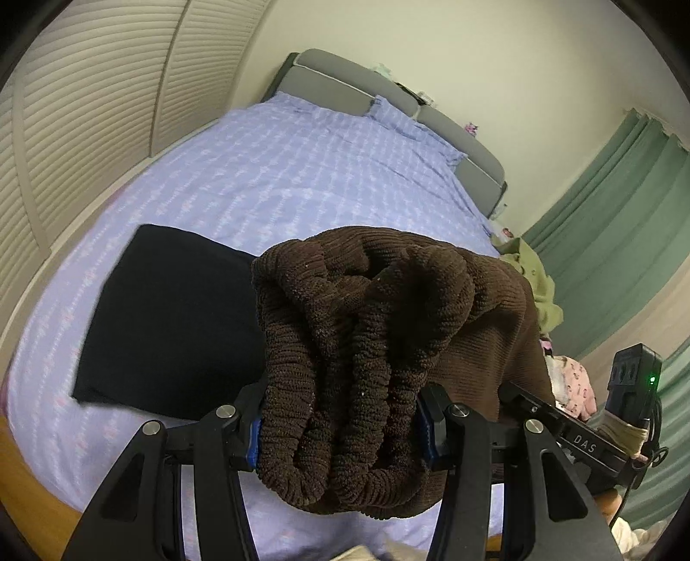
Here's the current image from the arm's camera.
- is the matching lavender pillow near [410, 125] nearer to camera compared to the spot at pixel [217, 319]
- no
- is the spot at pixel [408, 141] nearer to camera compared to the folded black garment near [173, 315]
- no
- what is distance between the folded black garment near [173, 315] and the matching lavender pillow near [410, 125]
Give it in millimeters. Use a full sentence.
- The straight-line distance between the folded black garment near [173, 315] and the matching lavender pillow near [410, 125] is 1661 millimeters.
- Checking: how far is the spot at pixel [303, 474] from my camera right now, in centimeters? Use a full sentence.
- The estimated depth of the spot at pixel [303, 474] from the camera is 7.2 centimeters.
